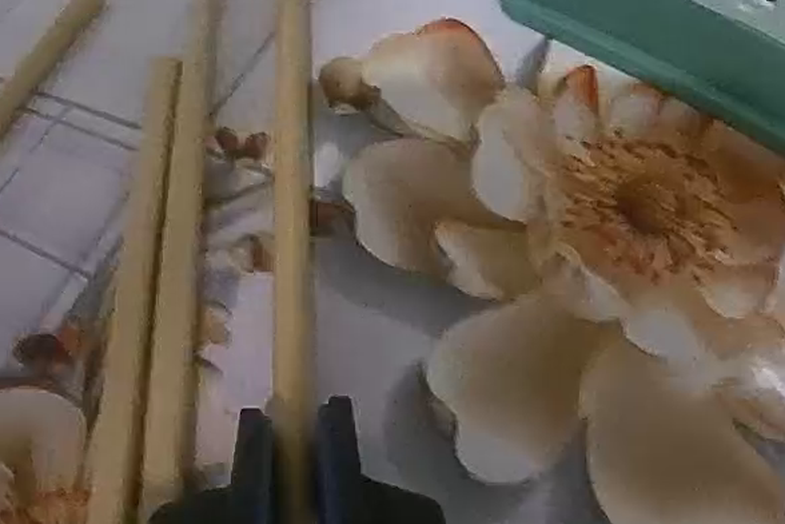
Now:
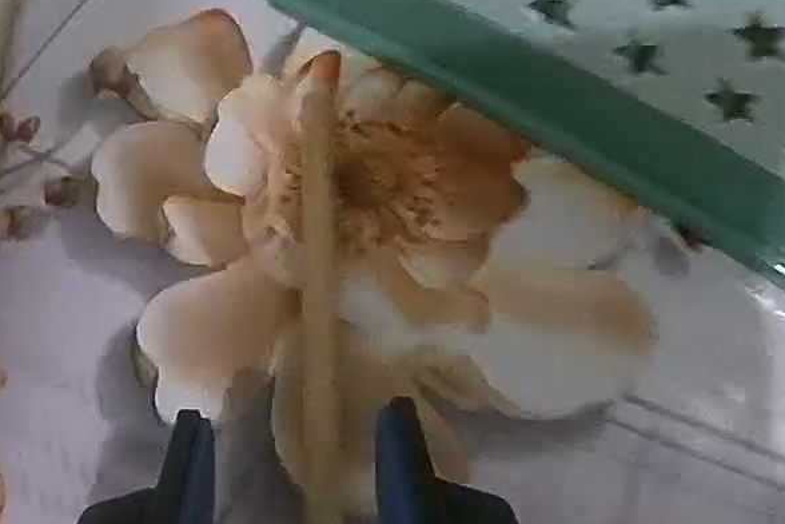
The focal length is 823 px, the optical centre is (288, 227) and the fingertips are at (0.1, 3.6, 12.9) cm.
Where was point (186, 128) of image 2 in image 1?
[445, 148]
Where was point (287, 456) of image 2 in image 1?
[610, 506]
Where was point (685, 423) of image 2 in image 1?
out of view
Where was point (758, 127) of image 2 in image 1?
out of view
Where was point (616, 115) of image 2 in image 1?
out of view
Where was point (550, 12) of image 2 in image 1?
out of view
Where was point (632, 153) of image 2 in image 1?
out of view
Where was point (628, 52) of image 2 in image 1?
out of view
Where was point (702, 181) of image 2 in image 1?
out of view
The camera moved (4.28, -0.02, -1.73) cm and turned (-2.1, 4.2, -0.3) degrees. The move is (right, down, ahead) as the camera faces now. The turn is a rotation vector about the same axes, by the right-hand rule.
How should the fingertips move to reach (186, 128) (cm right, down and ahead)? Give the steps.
Same point in image 1: (445, 148)
Lens distortion: small
Without the rotation = (445, 148) rotated by (2.1, -4.2, 0.3) degrees = (384, 119)
Shift in x = 384 - 186 = 198 px
Pixels from centre = 384 - 288 = 96 px
Depth = (focal length * move right - pixels from centre * move ahead) / shift = (823 * 4.28 - 96 * (-1.73)) / 198 = (3522.44 - (-166.08)) / 198 = 3688.52 / 198 = 18.6 cm
Right of the camera = (x - centre x) * depth / focal length = (186 - 288) * 18.6 / 823 = -2.3 cm
Down from the camera = (y - centre y) * depth / focal length = (128 - 227) * 18.6 / 823 = -2.2 cm
From the fingertips = (right, down, depth) - fingertips = (-2.3, -2.2, 18.6) - (0.1, 3.6, 12.9) = (-2.4, -5.8, 5.7) cm
If I closed now, would that point be between the fingertips? no
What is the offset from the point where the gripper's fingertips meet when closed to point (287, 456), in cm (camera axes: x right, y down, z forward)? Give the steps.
Same point in image 1: (610, 506)
Lens distortion: too large to triangulate
Depth ~ 14.2 cm
Right of the camera = (x - centre x) * depth / focal length = (287 - 288) * 14.2 / 823 = 0.0 cm
Down from the camera = (y - centre y) * depth / focal length = (456 - 227) * 14.2 / 823 = 4.0 cm
From the fingertips = (right, down, depth) - fingertips = (0.0, 4.0, 14.2) - (0.1, 3.6, 12.9) = (-0.1, 0.4, 1.3) cm
If I closed now, would that point be between the fingertips? maybe
